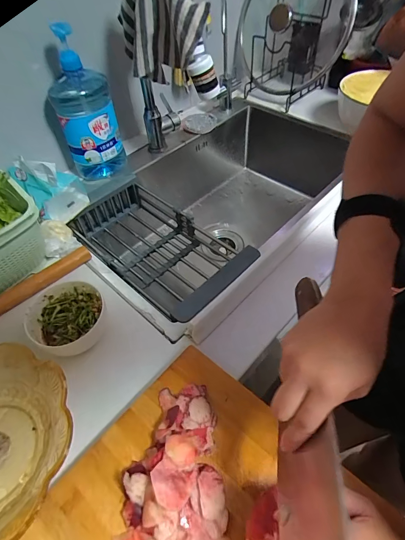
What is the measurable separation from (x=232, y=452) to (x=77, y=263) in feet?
1.225

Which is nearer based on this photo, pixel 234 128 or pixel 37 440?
pixel 37 440

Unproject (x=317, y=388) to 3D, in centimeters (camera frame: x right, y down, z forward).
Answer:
(8.6, 8.9, 24.2)

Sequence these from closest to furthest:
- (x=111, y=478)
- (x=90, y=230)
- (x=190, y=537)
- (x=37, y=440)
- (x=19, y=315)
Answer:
(x=190, y=537)
(x=111, y=478)
(x=37, y=440)
(x=19, y=315)
(x=90, y=230)

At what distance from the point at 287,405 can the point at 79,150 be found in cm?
61.9

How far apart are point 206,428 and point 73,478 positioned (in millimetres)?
150

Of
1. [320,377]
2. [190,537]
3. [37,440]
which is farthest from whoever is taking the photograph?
[37,440]

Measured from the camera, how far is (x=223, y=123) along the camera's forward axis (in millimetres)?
872

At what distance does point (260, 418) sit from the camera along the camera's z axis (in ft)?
1.239

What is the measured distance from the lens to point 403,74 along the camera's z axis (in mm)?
281

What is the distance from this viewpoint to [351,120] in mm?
786

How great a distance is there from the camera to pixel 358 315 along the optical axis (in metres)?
0.265

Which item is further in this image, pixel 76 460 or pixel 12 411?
pixel 12 411

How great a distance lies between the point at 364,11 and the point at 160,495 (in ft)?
3.229

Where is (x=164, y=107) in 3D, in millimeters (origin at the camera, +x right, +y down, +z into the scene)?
(-95, -403, 796)

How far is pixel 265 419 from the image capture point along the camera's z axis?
0.376m

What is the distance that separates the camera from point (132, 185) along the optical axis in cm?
71.3

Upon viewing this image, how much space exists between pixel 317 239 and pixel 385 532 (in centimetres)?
41.9

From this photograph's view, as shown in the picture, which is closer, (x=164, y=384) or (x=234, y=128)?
(x=164, y=384)

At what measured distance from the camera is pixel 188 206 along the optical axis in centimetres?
91.5

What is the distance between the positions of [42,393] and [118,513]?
16.4 centimetres

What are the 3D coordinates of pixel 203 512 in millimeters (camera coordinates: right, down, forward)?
(1, 238, 316)

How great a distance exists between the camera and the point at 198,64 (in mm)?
512
